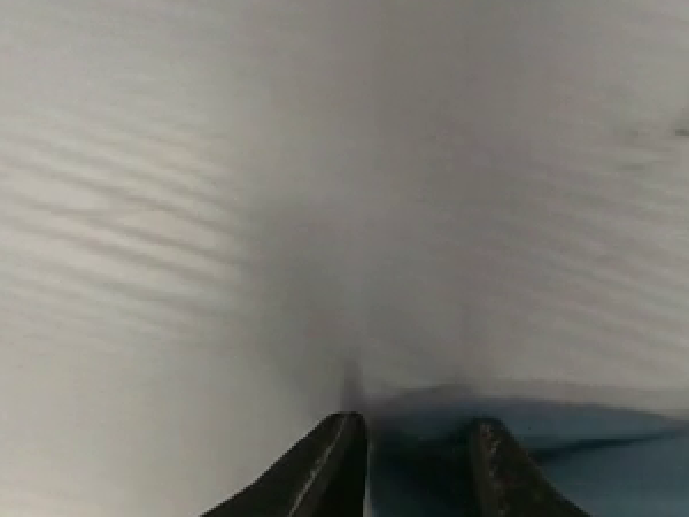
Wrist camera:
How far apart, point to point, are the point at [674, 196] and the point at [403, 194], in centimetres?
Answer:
A string stretched from the point at [674, 196] to the point at [403, 194] would measure 4.0 centimetres.
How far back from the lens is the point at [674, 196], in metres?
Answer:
In camera coordinates, the point at [674, 196] has a depth of 0.130 metres.
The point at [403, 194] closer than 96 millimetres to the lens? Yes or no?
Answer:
no
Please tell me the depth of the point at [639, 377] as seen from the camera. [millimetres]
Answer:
The depth of the point at [639, 377] is 145 millimetres.
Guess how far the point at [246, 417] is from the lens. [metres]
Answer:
In camera coordinates, the point at [246, 417] has a depth of 0.150 metres.
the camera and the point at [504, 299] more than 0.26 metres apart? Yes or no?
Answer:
no
